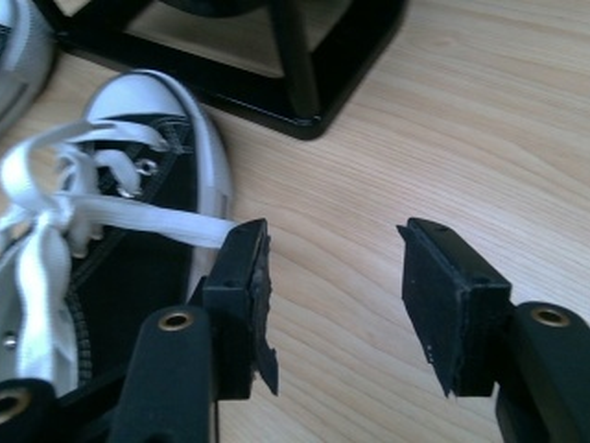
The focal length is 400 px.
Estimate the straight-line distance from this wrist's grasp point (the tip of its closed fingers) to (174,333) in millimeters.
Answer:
57

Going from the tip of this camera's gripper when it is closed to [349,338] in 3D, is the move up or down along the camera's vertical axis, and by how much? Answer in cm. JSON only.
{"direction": "down", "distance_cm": 4.7}

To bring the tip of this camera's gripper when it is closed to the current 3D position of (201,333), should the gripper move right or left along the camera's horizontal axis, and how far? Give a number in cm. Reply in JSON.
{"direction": "left", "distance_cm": 2.7}

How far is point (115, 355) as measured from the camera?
0.479 ft

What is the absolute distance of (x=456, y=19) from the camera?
274 millimetres

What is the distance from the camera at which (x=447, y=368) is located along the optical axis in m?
0.077

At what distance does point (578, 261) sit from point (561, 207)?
2.9 centimetres

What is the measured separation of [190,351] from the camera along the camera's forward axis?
62 mm

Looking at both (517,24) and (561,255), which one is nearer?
(561,255)

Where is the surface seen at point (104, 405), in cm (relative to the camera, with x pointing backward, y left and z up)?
(-6.4, 3.1, -2.9)

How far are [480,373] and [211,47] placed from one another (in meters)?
0.304

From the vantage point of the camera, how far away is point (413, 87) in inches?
9.89

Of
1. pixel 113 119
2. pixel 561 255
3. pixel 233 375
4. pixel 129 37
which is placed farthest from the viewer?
pixel 129 37

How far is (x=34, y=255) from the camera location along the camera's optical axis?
12.1 centimetres

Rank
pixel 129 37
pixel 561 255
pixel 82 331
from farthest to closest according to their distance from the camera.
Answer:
pixel 129 37, pixel 561 255, pixel 82 331

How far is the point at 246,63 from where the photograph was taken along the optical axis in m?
0.292

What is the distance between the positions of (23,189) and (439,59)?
0.794 feet

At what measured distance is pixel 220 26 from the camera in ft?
1.053

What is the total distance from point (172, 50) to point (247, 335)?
280 mm

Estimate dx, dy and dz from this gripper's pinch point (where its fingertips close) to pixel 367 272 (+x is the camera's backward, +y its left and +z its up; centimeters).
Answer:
(-8.6, -2.5, -1.9)

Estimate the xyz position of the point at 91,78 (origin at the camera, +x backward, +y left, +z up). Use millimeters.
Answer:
(-325, 164, 115)

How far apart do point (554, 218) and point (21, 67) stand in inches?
14.73

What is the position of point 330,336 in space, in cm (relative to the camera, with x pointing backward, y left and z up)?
(-18.6, -1.7, -5.4)

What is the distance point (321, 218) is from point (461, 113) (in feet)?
0.346

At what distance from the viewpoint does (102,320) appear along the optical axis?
0.147 m

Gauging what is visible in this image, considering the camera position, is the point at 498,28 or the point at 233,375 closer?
the point at 233,375
